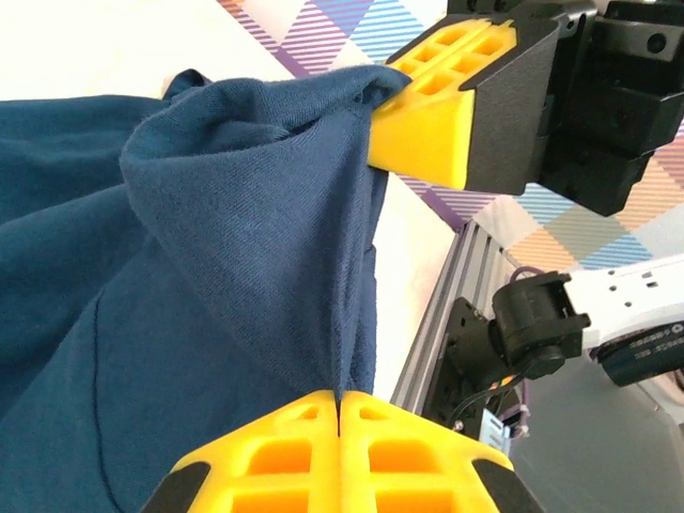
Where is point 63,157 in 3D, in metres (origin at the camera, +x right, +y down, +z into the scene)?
(-0.208, -0.077, 0.317)

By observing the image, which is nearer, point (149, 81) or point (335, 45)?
point (149, 81)

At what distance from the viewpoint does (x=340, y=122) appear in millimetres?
123

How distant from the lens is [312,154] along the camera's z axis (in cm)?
11.5

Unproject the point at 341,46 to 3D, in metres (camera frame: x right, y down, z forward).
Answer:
(0.009, -0.336, 0.664)

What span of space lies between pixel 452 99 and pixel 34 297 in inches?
9.87

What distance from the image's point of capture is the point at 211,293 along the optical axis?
0.116m

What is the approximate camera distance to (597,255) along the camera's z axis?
0.677 m

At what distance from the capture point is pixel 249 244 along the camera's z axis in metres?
0.110

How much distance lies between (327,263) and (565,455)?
0.558m

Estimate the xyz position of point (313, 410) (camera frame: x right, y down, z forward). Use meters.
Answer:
(-0.004, 0.030, 0.082)

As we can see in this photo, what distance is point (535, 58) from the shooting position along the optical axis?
13.0 centimetres

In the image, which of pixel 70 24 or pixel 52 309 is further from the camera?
pixel 70 24

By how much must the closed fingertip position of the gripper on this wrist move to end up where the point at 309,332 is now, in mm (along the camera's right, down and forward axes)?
(-8, -15, 19)

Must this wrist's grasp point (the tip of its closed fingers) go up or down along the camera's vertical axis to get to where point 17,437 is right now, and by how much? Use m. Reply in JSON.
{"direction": "down", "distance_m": 0.057}

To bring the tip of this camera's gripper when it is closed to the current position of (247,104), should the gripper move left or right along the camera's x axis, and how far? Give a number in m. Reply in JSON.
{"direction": "left", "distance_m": 0.026}

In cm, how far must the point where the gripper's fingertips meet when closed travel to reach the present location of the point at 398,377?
35.0

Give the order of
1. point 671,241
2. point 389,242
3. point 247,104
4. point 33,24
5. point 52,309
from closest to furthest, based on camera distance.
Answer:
point 247,104, point 52,309, point 33,24, point 389,242, point 671,241

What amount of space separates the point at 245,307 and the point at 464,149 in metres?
0.086

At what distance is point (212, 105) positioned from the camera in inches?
4.71

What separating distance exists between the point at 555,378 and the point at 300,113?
0.624 metres

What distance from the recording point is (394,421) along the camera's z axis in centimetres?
7.6

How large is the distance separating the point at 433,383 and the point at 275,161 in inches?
15.38

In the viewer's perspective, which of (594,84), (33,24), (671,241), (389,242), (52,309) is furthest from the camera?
(671,241)

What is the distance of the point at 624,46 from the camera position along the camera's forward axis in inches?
5.43

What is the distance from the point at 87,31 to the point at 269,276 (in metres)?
0.475

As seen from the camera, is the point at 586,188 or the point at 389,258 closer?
the point at 586,188
